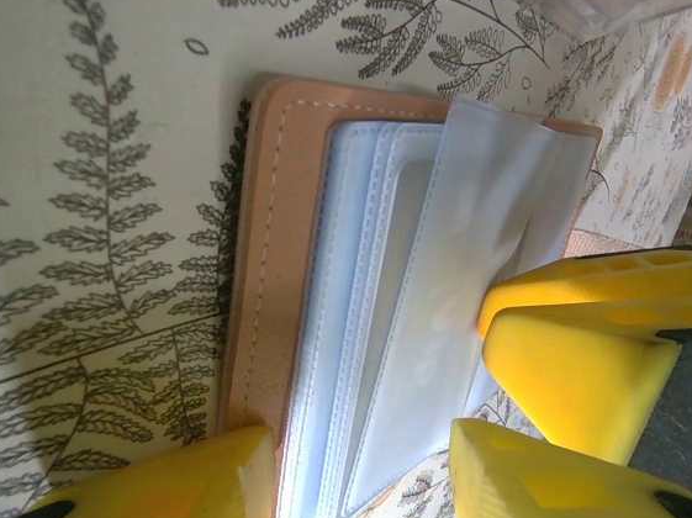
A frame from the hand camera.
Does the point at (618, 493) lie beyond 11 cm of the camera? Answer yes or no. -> no
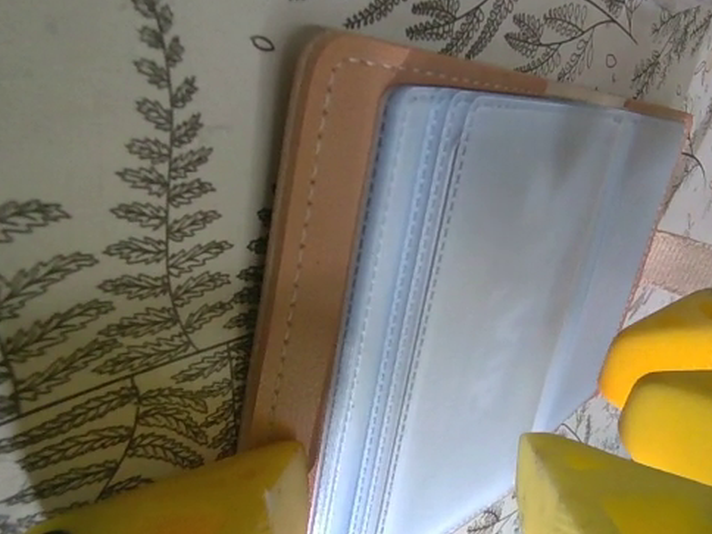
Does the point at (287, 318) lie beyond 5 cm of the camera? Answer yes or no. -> yes
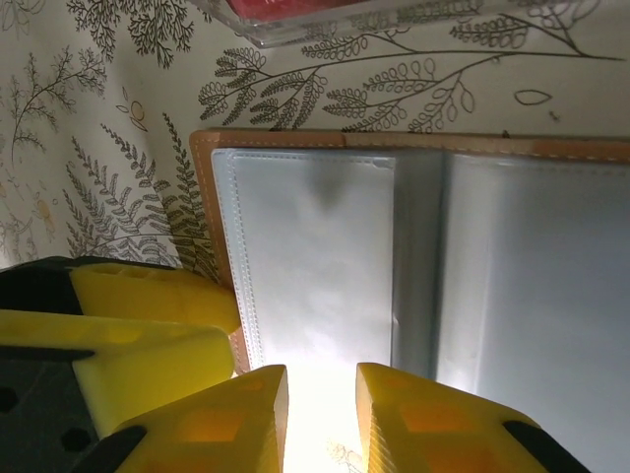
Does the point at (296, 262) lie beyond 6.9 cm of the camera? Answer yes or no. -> yes
